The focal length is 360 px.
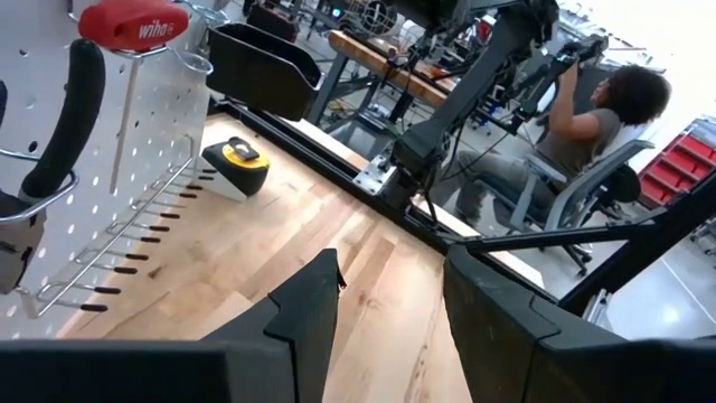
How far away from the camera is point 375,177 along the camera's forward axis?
729 mm

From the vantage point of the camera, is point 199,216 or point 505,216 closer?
point 199,216

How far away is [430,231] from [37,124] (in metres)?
0.567

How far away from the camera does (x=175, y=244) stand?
402 mm

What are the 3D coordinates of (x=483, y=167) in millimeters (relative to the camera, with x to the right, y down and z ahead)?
(777, -236, 2278)

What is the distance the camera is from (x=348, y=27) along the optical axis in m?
2.044

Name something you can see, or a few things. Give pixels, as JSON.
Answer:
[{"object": "seated person", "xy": [582, 133]}]

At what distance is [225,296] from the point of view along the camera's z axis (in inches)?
14.96

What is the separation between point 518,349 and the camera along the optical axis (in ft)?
0.211

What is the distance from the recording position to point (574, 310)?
621 mm

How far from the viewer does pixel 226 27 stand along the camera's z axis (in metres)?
0.367

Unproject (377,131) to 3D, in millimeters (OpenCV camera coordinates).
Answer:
(144, -614, 3038)

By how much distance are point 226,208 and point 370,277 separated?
22.1 centimetres

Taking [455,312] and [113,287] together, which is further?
[113,287]

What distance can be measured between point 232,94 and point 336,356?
11.35 inches

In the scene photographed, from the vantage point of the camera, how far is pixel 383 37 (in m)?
2.199

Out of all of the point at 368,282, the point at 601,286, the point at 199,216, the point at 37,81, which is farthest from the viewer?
the point at 601,286

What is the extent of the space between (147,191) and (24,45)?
7.40 inches
